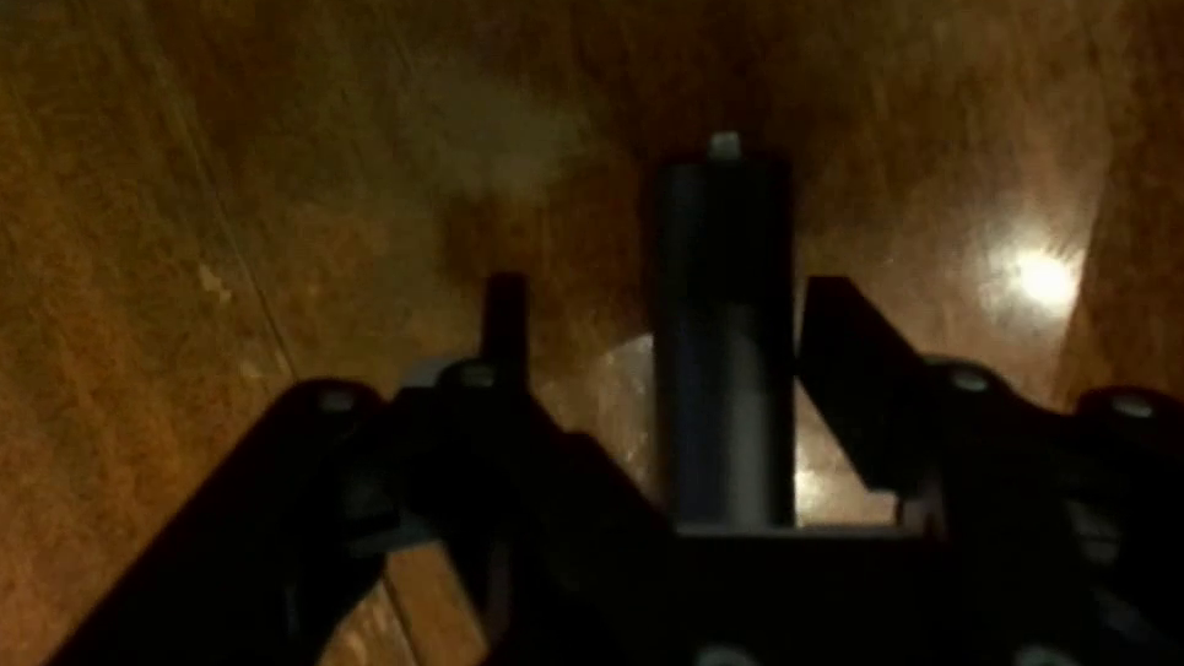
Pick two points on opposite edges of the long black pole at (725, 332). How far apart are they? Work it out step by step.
True size ~ 2.5 cm
Opposite edges: (653, 332), (794, 332)
Size in the image = 794 - 653 = 141 px
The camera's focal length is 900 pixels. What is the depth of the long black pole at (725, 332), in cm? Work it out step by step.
Distance = focal length * true size / size in the image = 900 * 2.5 / 141 = 16.0 cm
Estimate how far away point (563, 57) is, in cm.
17.9
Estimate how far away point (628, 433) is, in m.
0.195
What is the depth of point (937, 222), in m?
0.181
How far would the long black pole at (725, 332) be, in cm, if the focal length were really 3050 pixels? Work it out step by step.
Distance = focal length * true size / size in the image = 3050 * 2.5 / 141 = 54.1 cm
